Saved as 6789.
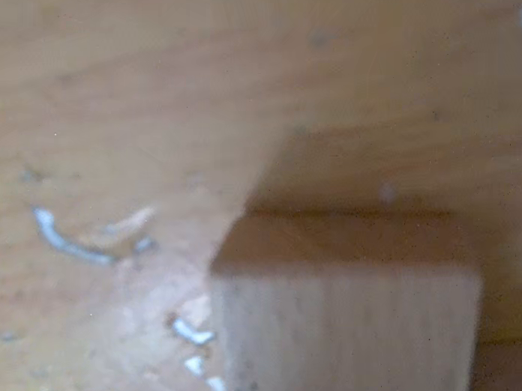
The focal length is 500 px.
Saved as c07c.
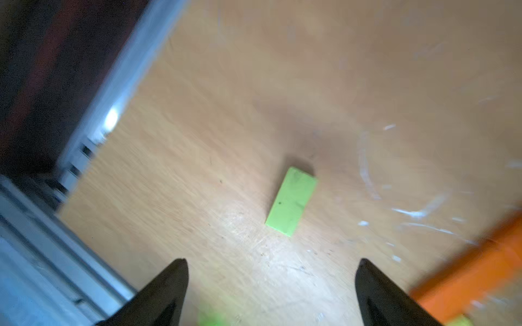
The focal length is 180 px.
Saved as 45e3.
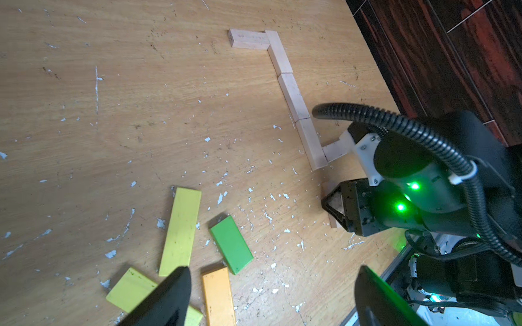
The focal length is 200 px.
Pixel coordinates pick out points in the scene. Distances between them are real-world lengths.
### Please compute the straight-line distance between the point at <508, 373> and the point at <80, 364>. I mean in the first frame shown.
About 62 millimetres.

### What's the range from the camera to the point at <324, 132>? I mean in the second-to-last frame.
I'd say 183 millimetres.

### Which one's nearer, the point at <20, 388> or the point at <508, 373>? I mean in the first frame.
The point at <508, 373>, it seems.

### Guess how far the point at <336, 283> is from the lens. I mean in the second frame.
Somewhere near 189 millimetres.

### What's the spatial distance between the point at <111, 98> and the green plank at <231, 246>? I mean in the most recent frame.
Somewhere around 222 millimetres.

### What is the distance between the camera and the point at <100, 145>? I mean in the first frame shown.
Looks like 66 millimetres.

